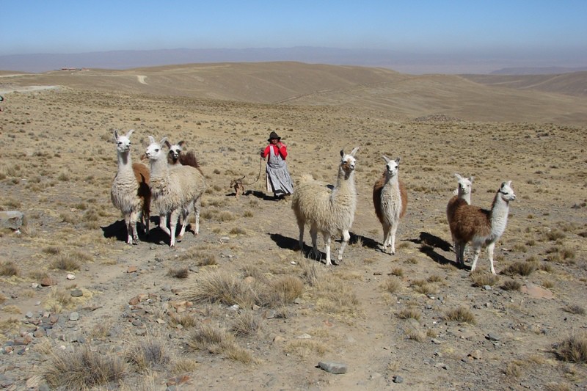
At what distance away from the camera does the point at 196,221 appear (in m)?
9.88

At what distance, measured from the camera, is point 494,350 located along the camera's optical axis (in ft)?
18.5

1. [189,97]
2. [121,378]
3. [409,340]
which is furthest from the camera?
[189,97]

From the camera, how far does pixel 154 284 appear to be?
23.3 ft

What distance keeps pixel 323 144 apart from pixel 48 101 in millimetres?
22780

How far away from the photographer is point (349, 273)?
799 cm

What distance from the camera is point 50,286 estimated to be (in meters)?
6.61

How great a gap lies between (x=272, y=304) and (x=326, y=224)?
8.05 ft

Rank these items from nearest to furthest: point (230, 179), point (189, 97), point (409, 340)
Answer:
point (409, 340) < point (230, 179) < point (189, 97)

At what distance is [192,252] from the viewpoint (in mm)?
8430

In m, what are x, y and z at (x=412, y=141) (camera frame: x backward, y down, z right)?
(-31.03, -3.49, 7.77)

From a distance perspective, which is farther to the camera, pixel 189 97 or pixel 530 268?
pixel 189 97

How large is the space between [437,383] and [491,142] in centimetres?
2842

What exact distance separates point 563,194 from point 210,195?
39.8 ft

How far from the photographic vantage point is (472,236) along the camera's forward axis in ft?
28.0

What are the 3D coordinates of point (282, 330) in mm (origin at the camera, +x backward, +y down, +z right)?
(-5867, 1663, -140)

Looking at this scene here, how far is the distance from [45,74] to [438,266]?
80.4 metres

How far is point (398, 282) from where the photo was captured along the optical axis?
7.64 m

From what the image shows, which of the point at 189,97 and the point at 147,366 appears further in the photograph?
the point at 189,97

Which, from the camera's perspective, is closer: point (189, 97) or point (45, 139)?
point (45, 139)

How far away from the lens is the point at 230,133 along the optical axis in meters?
29.7

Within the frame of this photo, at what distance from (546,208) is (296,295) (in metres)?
10.8

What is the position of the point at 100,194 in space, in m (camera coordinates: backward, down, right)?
(-12.45, -0.04, -5.05)
